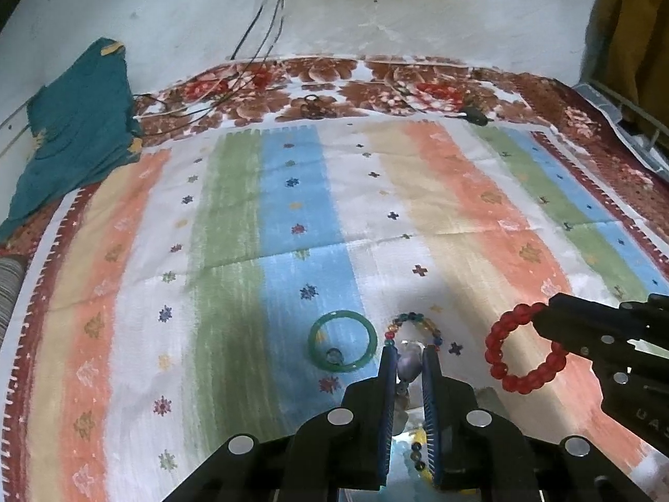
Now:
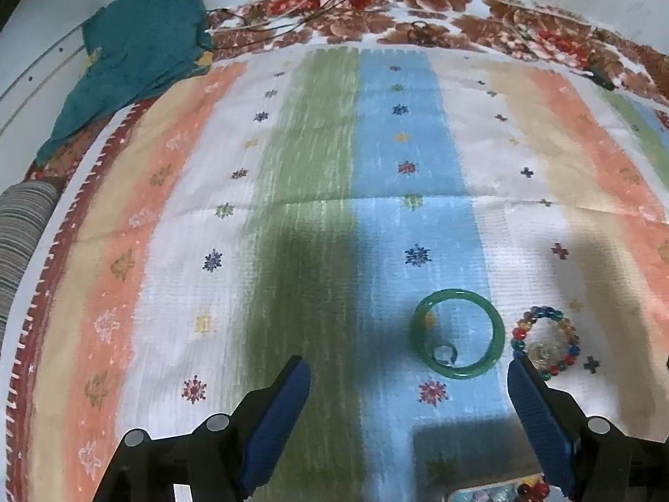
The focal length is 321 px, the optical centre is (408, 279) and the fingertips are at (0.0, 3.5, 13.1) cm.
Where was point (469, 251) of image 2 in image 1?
[346, 283]
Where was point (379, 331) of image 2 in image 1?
[286, 349]
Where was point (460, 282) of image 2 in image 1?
[340, 306]
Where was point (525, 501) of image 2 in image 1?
[419, 455]
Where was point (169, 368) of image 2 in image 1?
[142, 396]
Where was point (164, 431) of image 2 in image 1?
[143, 443]
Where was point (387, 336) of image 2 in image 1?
[292, 351]
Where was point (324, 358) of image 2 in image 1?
[251, 372]
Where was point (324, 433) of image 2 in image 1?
[257, 422]
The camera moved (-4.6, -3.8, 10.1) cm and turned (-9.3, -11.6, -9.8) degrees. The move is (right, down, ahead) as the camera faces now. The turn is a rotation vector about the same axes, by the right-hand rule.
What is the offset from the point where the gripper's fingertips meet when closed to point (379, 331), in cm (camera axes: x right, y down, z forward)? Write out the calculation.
In image 1: (286, 349)
Lens distortion: small
With the camera's turn undone = (286, 349) rotated by (9.3, 11.6, 9.8) degrees = (352, 279)
Shift in y = 279 − 331 = -52 px
Pixels from centre = 279 − 279 = 0 px
Depth = (focal length × move down − pixels from centre × move ahead) / shift = (321 × (-3.8) − 0 × 10.1) / (-52) = (-1219.8 − 0) / (-52) = -1219.8 / (-52) = 23.5 cm
Right of the camera = (x − centre x) × depth / focal length = (379 − 408) × 23.5 / 321 = -2.1 cm
Down from the camera = (y − centre y) × depth / focal length = (331 − 279) × 23.5 / 321 = 3.8 cm
From the fingertips = (right, down, depth) − fingertips = (-2.1, 3.8, 23.5) − (0.0, 3.5, 13.1) = (-2.1, 0.3, 10.4) cm
Between the fingers? no
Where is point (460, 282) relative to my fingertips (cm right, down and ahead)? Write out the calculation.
In image 1: (340, 306)
Lens distortion: small
With the camera's turn undone = (340, 306) rotated by (9.3, 11.6, 9.8) degrees = (407, 248)
Shift in x = 407 − 460 = -53 px
Pixels from centre = 407 − 408 = -1 px
Depth = (focal length × move right − pixels from centre × move ahead) / shift = (321 × (-4.6) − (-1) × 10.1) / (-53) = (-1476.6 − (-10.1)) / (-53) = -1466.5 / (-53) = 27.7 cm
Right of the camera = (x − centre x) × depth / focal length = (460 − 408) × 27.7 / 321 = 4.5 cm
Down from the camera = (y − centre y) × depth / focal length = (282 − 279) × 27.7 / 321 = 0.3 cm
From the fingertips = (right, down, depth) − fingertips = (4.5, 0.3, 27.7) − (0.0, 3.5, 13.1) = (4.5, -3.2, 14.6) cm
Between the fingers? no
